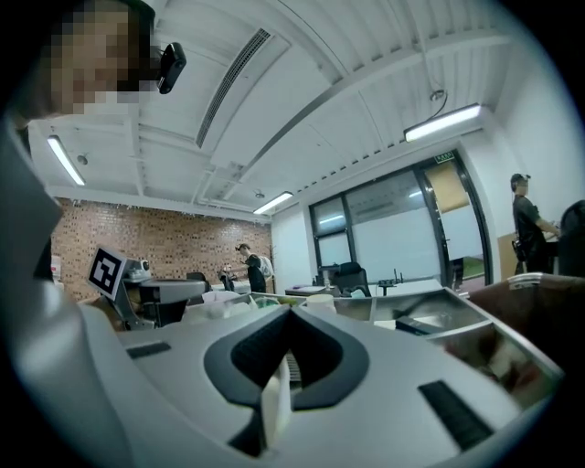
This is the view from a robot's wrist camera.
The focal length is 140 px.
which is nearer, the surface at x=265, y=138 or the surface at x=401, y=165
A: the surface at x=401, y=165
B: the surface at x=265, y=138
B
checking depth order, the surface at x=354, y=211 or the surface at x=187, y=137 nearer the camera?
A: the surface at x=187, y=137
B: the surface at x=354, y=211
A
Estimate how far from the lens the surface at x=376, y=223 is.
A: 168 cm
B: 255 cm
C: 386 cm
B
